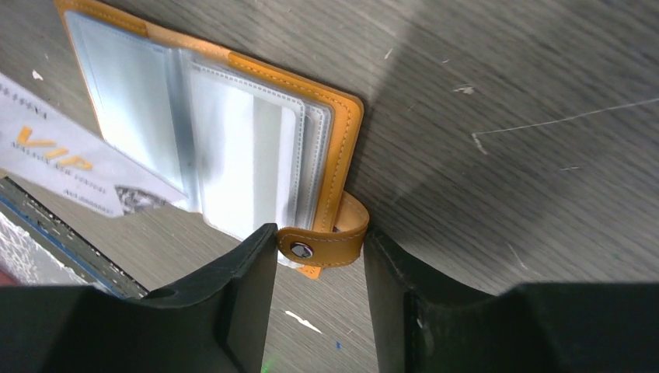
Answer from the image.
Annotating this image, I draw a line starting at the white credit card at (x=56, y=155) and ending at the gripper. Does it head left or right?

right

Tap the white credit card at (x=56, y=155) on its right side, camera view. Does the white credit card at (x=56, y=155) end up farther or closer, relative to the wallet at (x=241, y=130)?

farther

